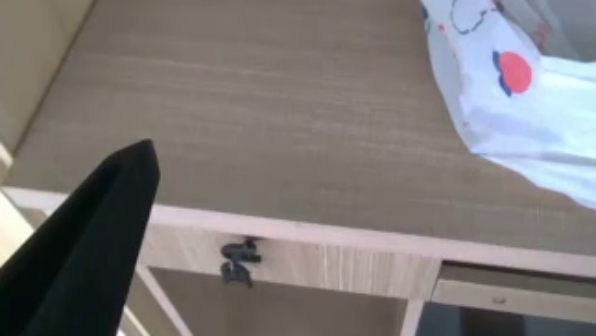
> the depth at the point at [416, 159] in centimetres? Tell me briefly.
Roughly 43.5 cm.
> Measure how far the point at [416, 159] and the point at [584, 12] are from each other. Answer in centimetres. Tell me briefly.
Approximately 20.9 cm.
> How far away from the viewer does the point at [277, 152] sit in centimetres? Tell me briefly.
About 44.1 cm from the camera.
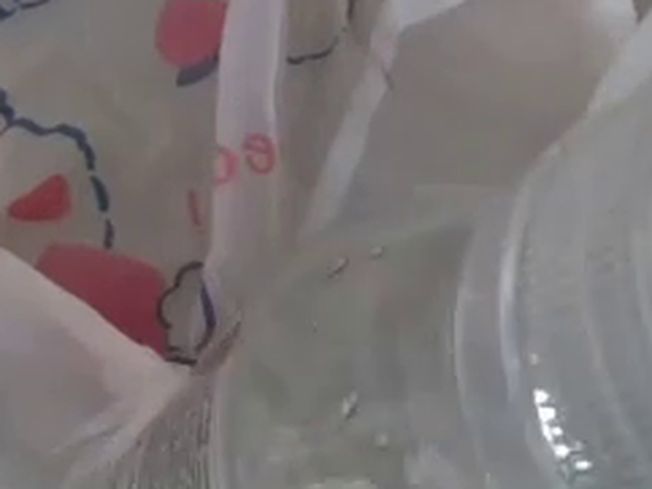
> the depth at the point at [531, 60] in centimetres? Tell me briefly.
Roughly 30.1 cm.
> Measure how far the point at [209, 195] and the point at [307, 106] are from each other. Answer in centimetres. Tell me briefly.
Approximately 4.5 cm.
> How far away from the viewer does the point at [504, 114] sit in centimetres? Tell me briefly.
About 29.1 cm from the camera.
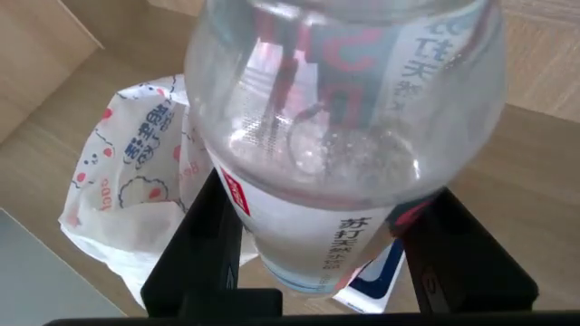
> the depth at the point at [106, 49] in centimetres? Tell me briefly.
Roughly 60.2 cm.
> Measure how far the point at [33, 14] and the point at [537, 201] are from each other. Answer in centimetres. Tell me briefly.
Approximately 81.6 cm.
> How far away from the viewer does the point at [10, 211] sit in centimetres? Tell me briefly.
About 46.3 cm from the camera.
